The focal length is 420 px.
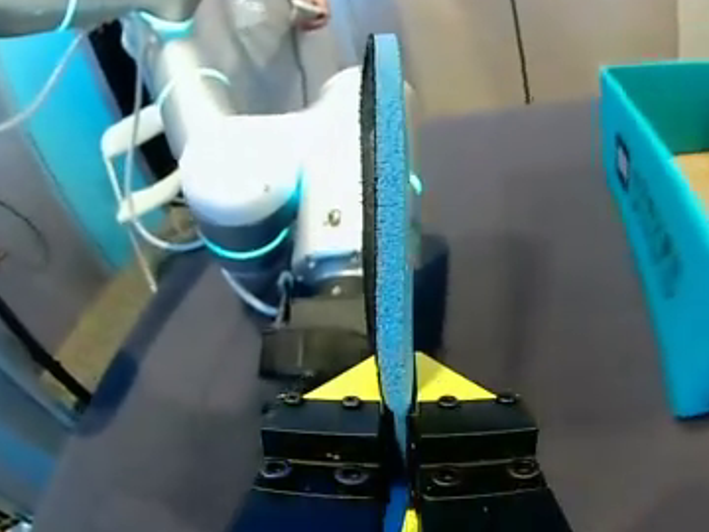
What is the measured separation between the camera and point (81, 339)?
6.371 ft

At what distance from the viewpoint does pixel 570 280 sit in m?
0.372

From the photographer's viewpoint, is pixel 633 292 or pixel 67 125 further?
pixel 67 125

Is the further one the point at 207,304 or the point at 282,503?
the point at 207,304

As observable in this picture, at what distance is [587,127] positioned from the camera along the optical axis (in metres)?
0.550

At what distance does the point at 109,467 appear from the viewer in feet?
1.223

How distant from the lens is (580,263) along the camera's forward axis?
1.254ft

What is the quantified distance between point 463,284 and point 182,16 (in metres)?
0.534

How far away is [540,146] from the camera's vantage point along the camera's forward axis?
556 mm

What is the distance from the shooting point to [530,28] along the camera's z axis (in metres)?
1.356

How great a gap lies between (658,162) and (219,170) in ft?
1.174

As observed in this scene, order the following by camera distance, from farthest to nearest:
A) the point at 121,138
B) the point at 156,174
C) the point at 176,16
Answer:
the point at 156,174
the point at 121,138
the point at 176,16

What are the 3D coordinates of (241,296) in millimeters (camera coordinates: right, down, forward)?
(-139, 40, 499)

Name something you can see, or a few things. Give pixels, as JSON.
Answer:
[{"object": "insole", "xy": [383, 192]}]

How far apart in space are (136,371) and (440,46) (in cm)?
169.4

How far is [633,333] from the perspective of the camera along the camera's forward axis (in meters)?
0.304

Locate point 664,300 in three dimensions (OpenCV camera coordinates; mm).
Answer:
(251, 39, 272)

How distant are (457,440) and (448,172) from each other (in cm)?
54.5
